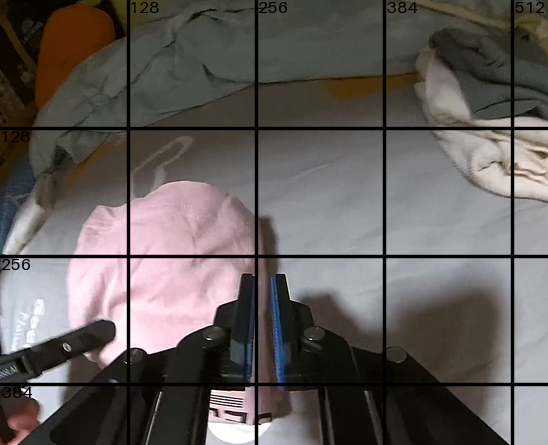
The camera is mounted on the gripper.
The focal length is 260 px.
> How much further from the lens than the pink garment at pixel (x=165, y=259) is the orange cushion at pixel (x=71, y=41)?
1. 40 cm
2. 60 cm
1
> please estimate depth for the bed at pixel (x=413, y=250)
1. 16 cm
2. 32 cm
1
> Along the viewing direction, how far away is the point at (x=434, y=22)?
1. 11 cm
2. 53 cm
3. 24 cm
3
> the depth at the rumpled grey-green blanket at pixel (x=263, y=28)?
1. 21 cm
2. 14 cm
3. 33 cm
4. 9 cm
3
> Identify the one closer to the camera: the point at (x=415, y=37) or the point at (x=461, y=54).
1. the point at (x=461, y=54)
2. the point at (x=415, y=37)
1
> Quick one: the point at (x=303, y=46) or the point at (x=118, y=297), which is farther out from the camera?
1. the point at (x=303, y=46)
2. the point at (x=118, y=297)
1
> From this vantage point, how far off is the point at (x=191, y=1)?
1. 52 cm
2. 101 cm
1
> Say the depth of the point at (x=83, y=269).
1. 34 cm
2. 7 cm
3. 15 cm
3
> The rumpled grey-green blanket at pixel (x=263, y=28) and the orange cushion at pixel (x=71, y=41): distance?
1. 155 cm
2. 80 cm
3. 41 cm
2
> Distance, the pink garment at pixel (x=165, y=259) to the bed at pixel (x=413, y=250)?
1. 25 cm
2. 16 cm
2
